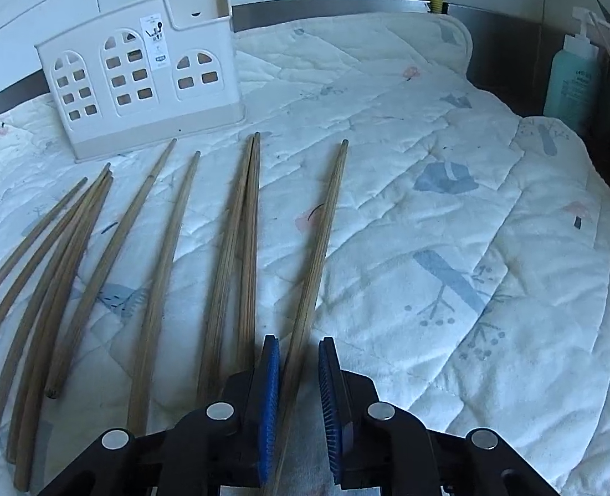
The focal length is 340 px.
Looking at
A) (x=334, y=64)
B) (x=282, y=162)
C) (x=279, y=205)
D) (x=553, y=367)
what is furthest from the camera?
(x=334, y=64)

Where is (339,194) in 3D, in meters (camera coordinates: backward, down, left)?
(-0.203, -0.032, -0.021)

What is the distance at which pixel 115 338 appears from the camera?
138 millimetres

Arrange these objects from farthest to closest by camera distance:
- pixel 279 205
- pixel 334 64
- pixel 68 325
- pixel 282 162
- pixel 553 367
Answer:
pixel 334 64
pixel 282 162
pixel 279 205
pixel 68 325
pixel 553 367

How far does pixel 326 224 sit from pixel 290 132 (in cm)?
13.5

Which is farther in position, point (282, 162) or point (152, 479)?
point (282, 162)

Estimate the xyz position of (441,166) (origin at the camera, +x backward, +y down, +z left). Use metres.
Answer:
(-0.220, -0.057, -0.095)

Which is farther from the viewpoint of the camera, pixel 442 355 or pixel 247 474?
pixel 442 355

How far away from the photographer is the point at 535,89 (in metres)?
0.41

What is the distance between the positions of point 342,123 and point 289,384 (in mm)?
237

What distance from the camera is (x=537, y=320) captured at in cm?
12.4

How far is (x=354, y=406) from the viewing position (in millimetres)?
79

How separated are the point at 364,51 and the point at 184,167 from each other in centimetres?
28.2

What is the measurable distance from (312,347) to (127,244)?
0.13 metres

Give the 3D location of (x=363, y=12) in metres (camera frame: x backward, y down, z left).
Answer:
(-0.352, -0.298, -0.075)

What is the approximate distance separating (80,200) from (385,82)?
353 millimetres

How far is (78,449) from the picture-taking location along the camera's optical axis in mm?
96

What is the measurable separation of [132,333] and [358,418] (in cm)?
11.4

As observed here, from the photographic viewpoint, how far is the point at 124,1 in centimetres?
32.1

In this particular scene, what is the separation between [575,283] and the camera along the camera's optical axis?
0.448 ft

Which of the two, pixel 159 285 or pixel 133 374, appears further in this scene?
pixel 159 285

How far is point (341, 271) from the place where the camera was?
15.8 cm

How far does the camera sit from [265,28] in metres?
0.35
